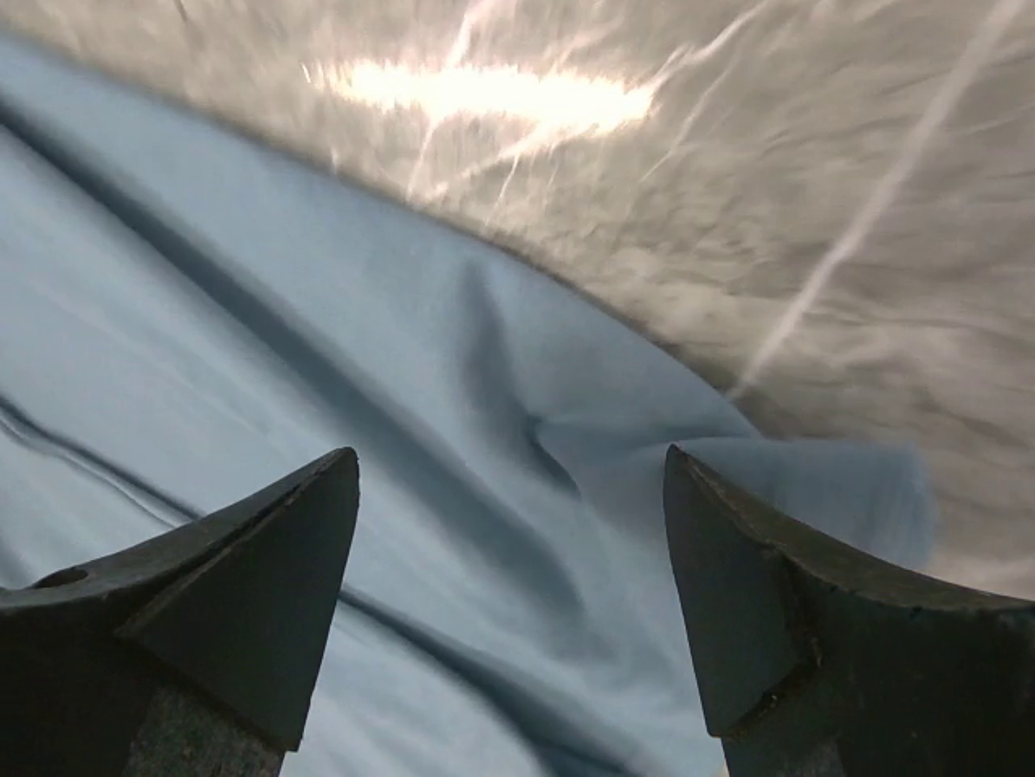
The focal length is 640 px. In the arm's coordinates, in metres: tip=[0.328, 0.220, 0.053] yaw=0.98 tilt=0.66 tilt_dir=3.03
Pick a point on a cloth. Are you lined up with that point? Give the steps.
Cloth: at (223, 314)
Where the gripper would land if lowered vertically: (557, 414)
Offset right in the picture ≈ -0.114 m
Offset up in the picture ≈ 0.024 m
Picture right, in the arm's axes = (cos(yaw), sin(yaw)) = (cos(0.98), sin(0.98)) = (0.557, 0.830)
Picture up, in the arm's axes = (-sin(yaw), cos(yaw)) = (-0.830, 0.557)
Move = offset right × picture right + offset up × picture up = -0.114 × (0.557, 0.830) + 0.024 × (-0.830, 0.557) = (-0.083, -0.081) m
New position = tip + move = (0.328, 0.220) + (-0.083, -0.081) = (0.245, 0.139) m
Length of the move = √((-0.083)² + (-0.081)²) = 0.116 m
Lined up (within 0.02 m)? 0.116 ≥ 0.02, so no
